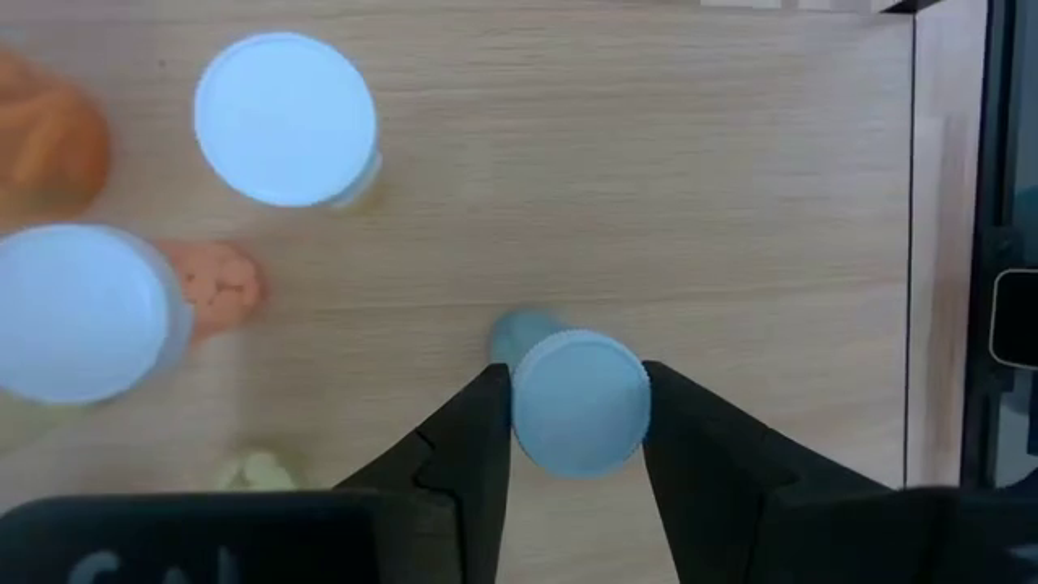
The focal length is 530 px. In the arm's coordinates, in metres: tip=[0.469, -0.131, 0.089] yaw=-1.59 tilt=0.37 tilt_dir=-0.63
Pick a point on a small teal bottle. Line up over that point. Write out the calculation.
Small teal bottle: at (579, 403)
Spot straight below the gripper: (572, 389)
Gap right in the picture ~ -0.004 m
Gap up in the picture ~ 0.001 m
Picture right, in the arm's axes = (cos(yaw), sin(yaw)) = (cos(-1.59), sin(-1.59)) = (-0.019, -1.000)
Picture up, in the arm's axes = (-sin(yaw), cos(yaw)) = (1.000, -0.019)
Move = gap right * picture right + gap up * picture up = -0.004 * (-0.019, -1.000) + 0.001 * (1.000, -0.019) = (0.001, 0.004) m
New position = tip + move = (0.469, -0.131) + (0.001, 0.004) = (0.470, -0.127) m
Length of the move = sqrt(0.001**2 + 0.004**2) = 0.004 m
Lined up before moving (within 0.02 m)? 0.004 < 0.02, so yes
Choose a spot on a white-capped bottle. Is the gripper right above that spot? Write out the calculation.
White-capped bottle: at (287, 120)
Spot straight below the gripper: (572, 389)
Gap right in the picture ~ -0.050 m
Gap up in the picture ~ 0.047 m
Picture right, in the arm's axes = (cos(yaw), sin(yaw)) = (cos(-1.59), sin(-1.59)) = (-0.019, -1.000)
Picture up, in the arm's axes = (-sin(yaw), cos(yaw)) = (1.000, -0.019)
Move = gap right * picture right + gap up * picture up = -0.050 * (-0.019, -1.000) + 0.047 * (1.000, -0.019) = (0.048, 0.049) m
New position = tip + move = (0.469, -0.131) + (0.048, 0.049) = (0.517, -0.082) m
Length of the move = sqrt(0.048**2 + 0.049**2) = 0.069 m
Lined up (within 0.02 m)? 0.069 >= 0.02, so no
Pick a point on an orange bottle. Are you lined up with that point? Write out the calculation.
Orange bottle: at (90, 313)
Spot straight below the gripper: (572, 389)
Gap right in the picture ~ -0.077 m
Gap up in the picture ~ 0.019 m
Picture right, in the arm's axes = (cos(yaw), sin(yaw)) = (cos(-1.59), sin(-1.59)) = (-0.019, -1.000)
Picture up, in the arm's axes = (-sin(yaw), cos(yaw)) = (1.000, -0.019)
Move = gap right * picture right + gap up * picture up = -0.077 * (-0.019, -1.000) + 0.019 * (1.000, -0.019) = (0.020, 0.077) m
New position = tip + move = (0.469, -0.131) + (0.020, 0.077) = (0.489, -0.054) m
Length of the move = sqrt(0.020**2 + 0.077**2) = 0.080 m
Lined up (within 0.02 m)? 0.080 >= 0.02, so no
